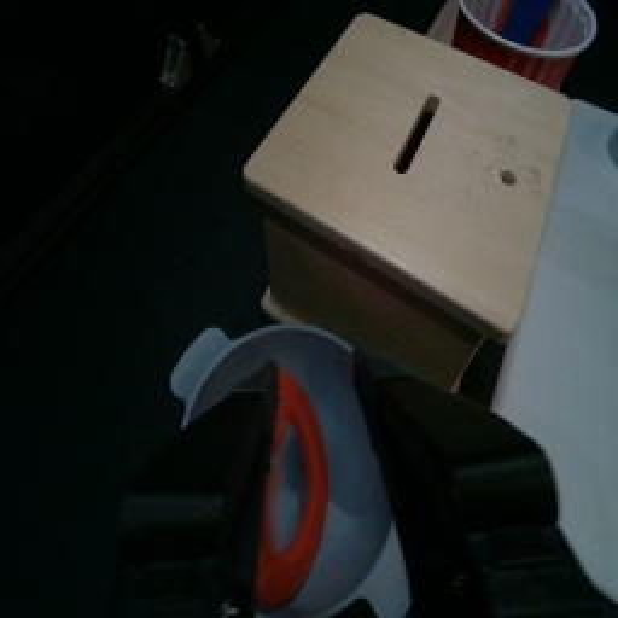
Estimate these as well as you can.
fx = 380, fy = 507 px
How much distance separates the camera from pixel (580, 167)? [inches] about 13.4 in
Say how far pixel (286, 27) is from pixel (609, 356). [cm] about 51.5 cm
